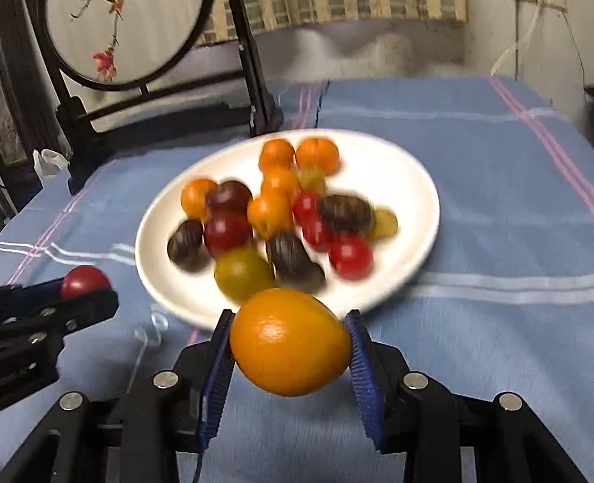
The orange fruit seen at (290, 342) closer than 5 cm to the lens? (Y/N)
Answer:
N.
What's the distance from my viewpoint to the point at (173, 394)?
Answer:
Approximately 7.1 cm.
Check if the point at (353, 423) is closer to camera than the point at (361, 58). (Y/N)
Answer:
Y.
